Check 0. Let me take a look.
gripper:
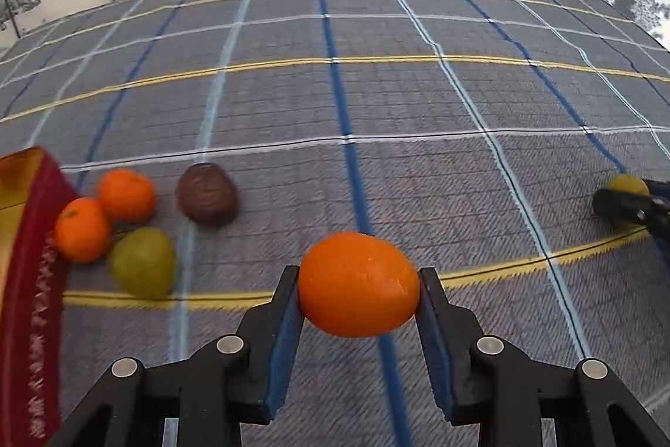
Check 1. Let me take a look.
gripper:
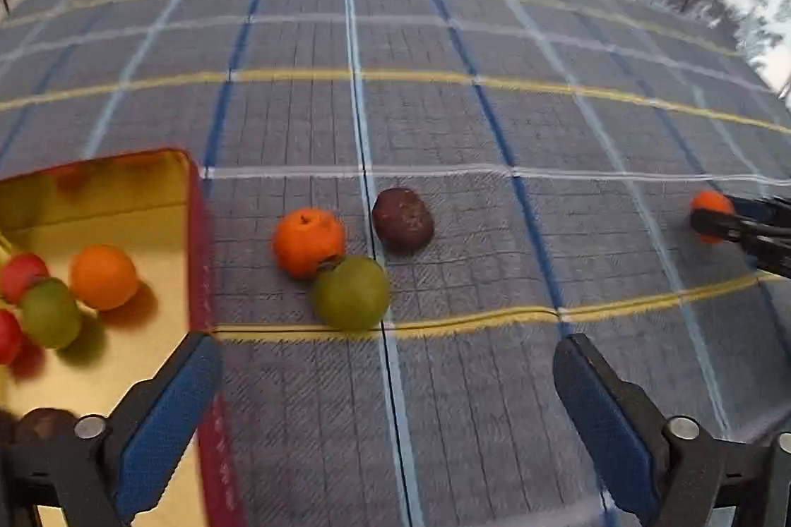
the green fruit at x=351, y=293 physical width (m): 0.038
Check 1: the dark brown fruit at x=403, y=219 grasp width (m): 0.034
